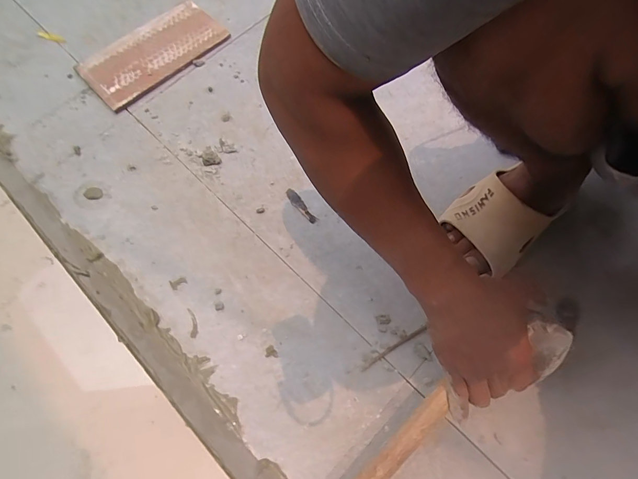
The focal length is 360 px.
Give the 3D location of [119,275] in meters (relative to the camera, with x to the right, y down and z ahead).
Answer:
(-0.274, 0.049, 0.498)

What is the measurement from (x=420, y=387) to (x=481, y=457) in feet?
0.325

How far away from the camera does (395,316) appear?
0.479 meters

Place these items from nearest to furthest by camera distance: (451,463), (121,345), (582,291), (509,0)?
(509,0) → (121,345) → (451,463) → (582,291)

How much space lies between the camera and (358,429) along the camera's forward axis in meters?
0.434

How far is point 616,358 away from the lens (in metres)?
0.454

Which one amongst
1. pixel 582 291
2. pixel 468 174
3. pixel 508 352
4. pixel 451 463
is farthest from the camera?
pixel 468 174

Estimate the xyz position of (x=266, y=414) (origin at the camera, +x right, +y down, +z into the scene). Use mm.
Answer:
(-64, 214, 443)

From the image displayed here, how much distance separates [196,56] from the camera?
1.993 feet

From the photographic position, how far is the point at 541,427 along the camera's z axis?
1.431 feet

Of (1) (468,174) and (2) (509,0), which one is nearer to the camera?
(2) (509,0)

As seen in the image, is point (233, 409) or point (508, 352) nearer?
point (508, 352)

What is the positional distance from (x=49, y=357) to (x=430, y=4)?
443 mm

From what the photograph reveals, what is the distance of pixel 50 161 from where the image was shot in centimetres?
55.4

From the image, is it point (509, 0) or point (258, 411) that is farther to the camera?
point (258, 411)

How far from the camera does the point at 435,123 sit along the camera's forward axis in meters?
0.588

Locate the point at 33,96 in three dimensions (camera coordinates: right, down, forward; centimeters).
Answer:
(-45.6, -22.8, 57.8)

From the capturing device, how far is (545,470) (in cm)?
42.1

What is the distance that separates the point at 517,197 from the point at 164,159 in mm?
500

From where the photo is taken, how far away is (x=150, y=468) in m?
0.340

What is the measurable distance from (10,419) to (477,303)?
0.451 m

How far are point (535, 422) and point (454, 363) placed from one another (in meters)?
0.198

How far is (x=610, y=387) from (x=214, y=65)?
737mm
